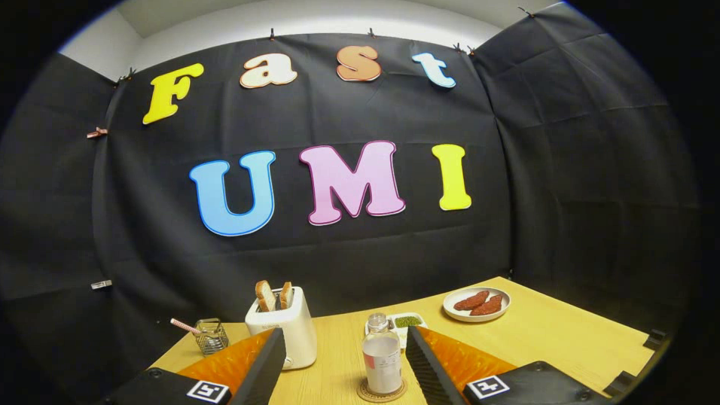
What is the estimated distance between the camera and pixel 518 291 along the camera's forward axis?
2.133 feet

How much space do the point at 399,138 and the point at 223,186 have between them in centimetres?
64.9

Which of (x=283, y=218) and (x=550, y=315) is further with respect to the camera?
(x=283, y=218)

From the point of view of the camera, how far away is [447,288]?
893 mm

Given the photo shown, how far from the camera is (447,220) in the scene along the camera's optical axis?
91.3cm

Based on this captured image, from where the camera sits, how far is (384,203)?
2.767 feet

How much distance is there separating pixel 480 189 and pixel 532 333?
0.72 meters

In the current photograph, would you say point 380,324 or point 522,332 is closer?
point 380,324

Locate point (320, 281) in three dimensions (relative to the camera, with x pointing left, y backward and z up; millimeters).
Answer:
(129, -759, -293)

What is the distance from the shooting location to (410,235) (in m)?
0.86

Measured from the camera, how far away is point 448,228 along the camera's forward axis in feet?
2.99

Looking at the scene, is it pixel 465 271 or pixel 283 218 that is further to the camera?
pixel 465 271

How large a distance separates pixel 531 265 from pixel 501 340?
720mm

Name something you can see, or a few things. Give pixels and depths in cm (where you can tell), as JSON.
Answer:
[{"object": "coaster", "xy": [373, 397], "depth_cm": 29.0}, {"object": "wooden bench", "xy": [559, 341]}, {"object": "small glass jar", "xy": [211, 335]}, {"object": "plate", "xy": [476, 305], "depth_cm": 58.3}, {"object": "white toaster", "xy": [285, 326]}]

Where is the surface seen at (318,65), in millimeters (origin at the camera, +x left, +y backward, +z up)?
(155, -850, 645)

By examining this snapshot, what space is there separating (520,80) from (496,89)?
162 mm

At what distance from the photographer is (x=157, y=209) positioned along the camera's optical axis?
25.13 inches

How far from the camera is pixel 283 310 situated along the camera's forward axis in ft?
1.39
